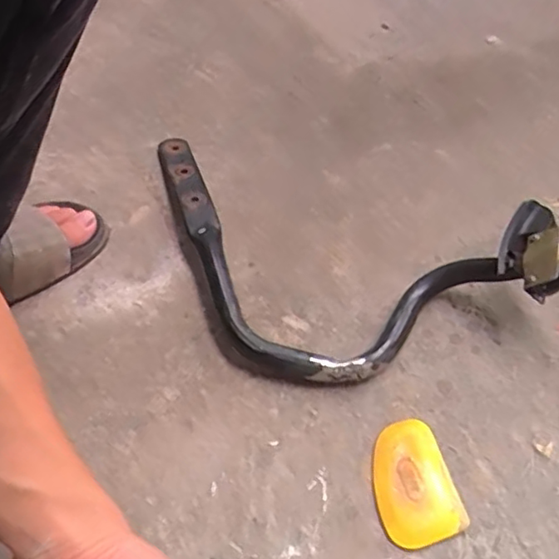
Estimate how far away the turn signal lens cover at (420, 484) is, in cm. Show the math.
Endpoints: (386, 426), (436, 543)
True size ≈ 10.9 cm
Apparent size = √((436 - 386)² + (543 - 426)²) = 127 px
Focal length ≈ 590 px
Distance from the camera = focal length × true size / apparent size = 590 × 10.9 / 127 = 50.6 cm
